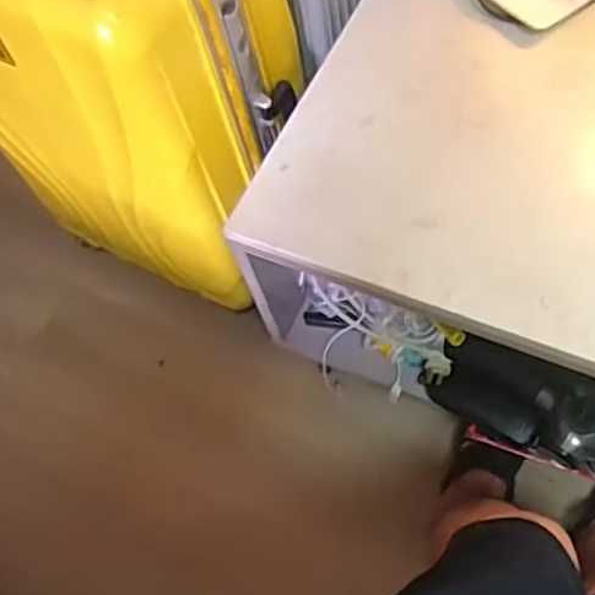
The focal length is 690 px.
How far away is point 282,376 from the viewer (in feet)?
3.493

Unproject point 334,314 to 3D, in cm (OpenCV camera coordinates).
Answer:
(5.3, 2.5, 93.9)

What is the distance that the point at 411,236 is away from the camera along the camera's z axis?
70.4cm

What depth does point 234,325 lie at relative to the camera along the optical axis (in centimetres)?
113.1

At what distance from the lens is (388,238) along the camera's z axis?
2.321 feet

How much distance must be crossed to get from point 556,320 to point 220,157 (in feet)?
1.445

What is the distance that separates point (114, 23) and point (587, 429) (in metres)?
0.654

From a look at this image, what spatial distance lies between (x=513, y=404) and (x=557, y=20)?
0.462m

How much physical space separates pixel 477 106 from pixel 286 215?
248 mm

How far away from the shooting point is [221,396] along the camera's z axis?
106.8cm

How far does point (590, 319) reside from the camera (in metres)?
0.637

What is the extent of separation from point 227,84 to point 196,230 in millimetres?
202

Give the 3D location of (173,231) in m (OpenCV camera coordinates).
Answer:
(-0.155, -0.083, 0.934)

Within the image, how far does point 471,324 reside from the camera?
65.5cm

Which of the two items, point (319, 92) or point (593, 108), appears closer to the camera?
point (593, 108)

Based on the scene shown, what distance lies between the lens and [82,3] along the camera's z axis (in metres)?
0.656

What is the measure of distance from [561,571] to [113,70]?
603mm

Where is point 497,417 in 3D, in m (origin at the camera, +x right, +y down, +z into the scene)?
(0.262, 0.158, 0.869)

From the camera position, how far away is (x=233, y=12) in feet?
2.410
